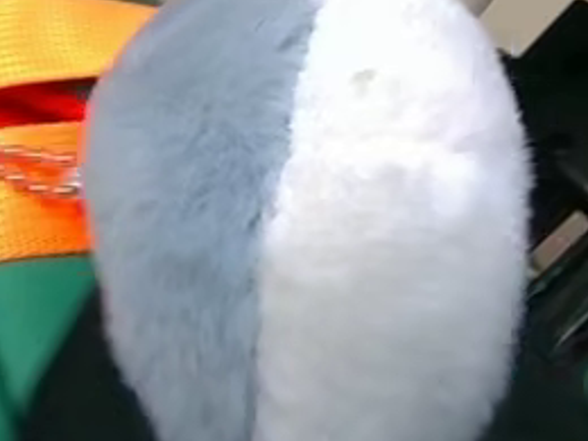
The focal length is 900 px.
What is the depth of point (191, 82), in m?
0.088
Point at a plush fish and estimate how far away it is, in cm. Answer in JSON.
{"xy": [304, 177], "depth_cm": 8.1}
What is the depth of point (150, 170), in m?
0.088
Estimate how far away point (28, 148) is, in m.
0.131
